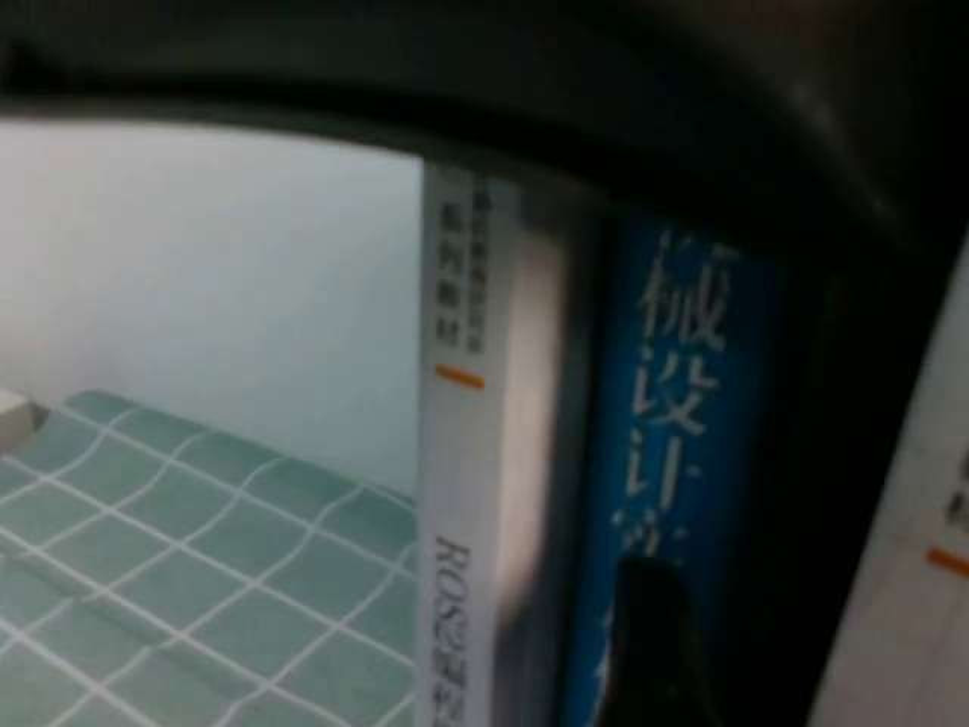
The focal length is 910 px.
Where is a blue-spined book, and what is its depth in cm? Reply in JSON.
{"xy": [694, 303], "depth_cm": 10.3}
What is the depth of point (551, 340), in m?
0.112
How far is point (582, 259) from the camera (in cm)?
11.0
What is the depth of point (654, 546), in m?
0.116
